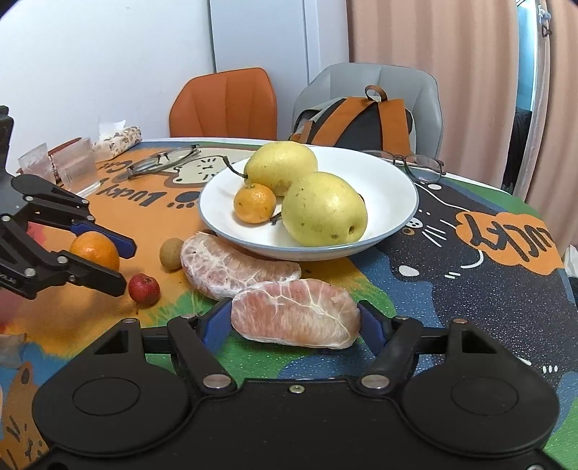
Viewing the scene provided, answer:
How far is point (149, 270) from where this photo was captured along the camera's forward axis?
8.68 inches

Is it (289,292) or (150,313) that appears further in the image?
(150,313)

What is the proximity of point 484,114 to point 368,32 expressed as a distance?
726mm

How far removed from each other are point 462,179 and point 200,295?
1.267 feet

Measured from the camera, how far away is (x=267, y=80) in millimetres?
947

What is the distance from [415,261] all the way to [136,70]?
1.13 metres

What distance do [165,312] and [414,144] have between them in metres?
0.64

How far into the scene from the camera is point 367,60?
45.62 inches

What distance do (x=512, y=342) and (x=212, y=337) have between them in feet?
0.64

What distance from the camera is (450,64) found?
3.150 feet

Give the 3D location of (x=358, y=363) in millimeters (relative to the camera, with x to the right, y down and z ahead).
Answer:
(36, 73, 142)

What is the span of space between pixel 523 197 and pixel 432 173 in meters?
1.30

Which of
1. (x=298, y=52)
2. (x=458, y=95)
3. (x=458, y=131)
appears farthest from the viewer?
(x=458, y=131)

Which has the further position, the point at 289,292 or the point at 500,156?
the point at 500,156

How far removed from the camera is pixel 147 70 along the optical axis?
2.630 feet

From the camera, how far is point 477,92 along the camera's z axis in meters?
0.96

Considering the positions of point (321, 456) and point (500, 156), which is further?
point (500, 156)

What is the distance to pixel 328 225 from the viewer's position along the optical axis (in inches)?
7.00

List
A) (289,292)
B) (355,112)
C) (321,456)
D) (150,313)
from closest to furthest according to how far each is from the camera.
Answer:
(321,456) < (289,292) < (150,313) < (355,112)

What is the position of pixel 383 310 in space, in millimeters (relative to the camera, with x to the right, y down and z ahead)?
(61, 50, 177)

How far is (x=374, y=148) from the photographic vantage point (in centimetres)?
60.4

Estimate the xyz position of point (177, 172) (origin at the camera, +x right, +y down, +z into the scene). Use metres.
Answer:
(-0.197, -0.109, 0.407)

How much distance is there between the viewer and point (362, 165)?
0.983ft
